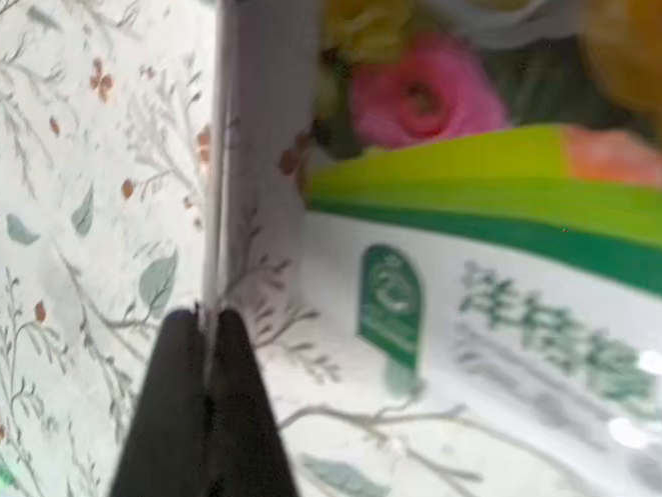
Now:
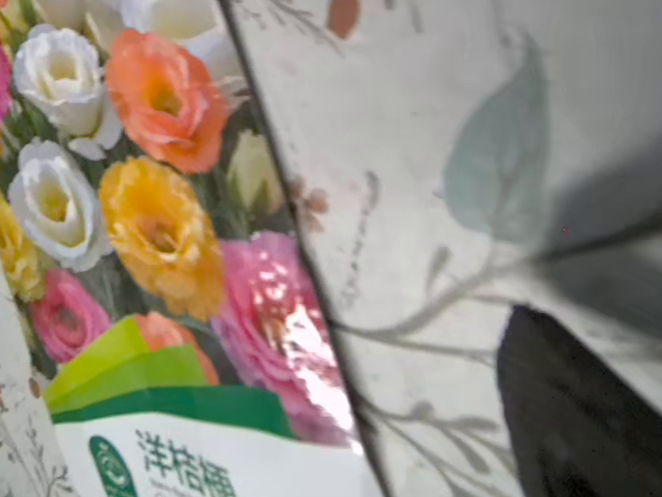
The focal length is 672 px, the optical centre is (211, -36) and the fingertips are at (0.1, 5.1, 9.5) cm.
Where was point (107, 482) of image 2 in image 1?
[369, 300]
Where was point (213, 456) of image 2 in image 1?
[633, 338]
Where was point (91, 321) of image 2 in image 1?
[466, 112]
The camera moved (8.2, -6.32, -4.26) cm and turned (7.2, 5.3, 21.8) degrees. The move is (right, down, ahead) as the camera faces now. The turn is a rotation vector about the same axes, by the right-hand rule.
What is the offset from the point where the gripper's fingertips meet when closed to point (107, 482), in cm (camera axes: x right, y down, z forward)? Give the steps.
In image 1: (369, 300)
Lens distortion: small
Without the rotation = (369, 300) rotated by (-7.2, -5.3, -21.8) degrees = (448, 323)
Disparity in x = 448 - 107 = 341 px
Pixels from centre = 448 - 211 = 237 px
Depth = (focal length * move right - pixels from centre * move ahead) / disparity = (672 * 8.2 - 237 * (-4.26)) / 341 = (5510.4 - (-1009.62)) / 341 = 6520.02 / 341 = 19.1 cm
Right of the camera ≈ -2.9 cm
Down from the camera ≈ 13.7 cm
Offset = (right, down, depth) - fingertips = (-2.9, 13.7, 19.1) - (0.1, 5.1, 9.5) = (-3.0, 8.6, 9.6) cm
Between the fingers? no
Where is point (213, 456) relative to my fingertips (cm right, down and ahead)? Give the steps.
In image 1: (633, 338)
Lens distortion: small
Without the rotation = (633, 338) rotated by (-7.2, -5.3, -21.8) degrees = (697, 248)
Disparity in x = 697 - 213 = 484 px
Pixels from centre = 697 - 211 = 486 px
Depth = (focal length * move right - pixels from centre * move ahead) / disparity = (672 * 8.2 - 486 * (-4.26)) / 484 = (5510.4 - (-2070.36)) / 484 = 7580.76 / 484 = 15.7 cm
Right of the camera ≈ 0.1 cm
Down from the camera ≈ 10.7 cm
Offset = (right, down, depth) - fingertips = (0.1, 10.7, 15.7) - (0.1, 5.1, 9.5) = (0.0, 5.6, 6.2) cm
Between the fingers? no
